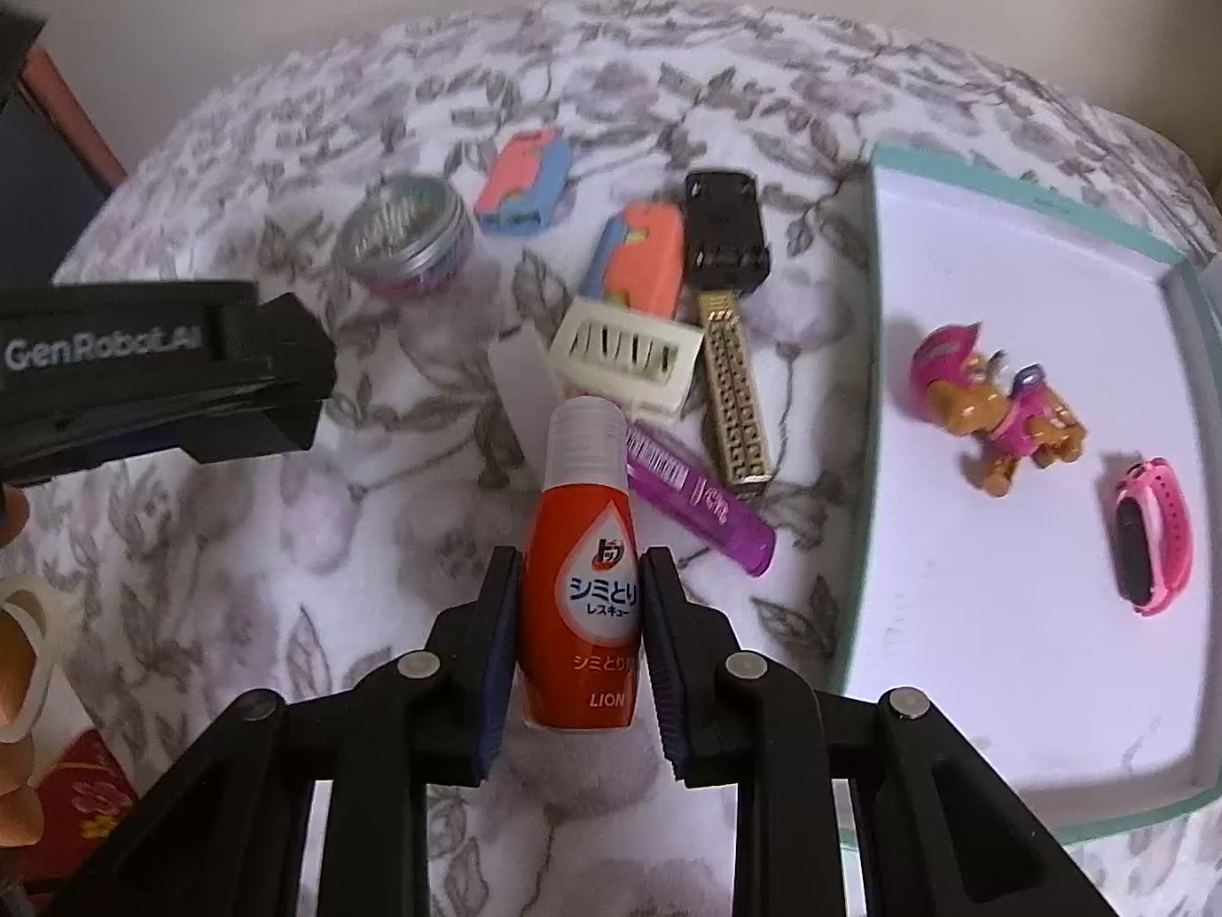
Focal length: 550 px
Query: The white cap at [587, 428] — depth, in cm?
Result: It's about 12.3 centimetres away.
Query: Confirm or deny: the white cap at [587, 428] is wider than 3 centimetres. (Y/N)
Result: N
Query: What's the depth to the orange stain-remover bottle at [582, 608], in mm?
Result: Depth: 101 millimetres.
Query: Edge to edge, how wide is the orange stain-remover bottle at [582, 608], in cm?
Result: That'd be about 2.3 centimetres.
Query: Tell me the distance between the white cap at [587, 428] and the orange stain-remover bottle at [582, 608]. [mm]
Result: It comes to 41 millimetres.
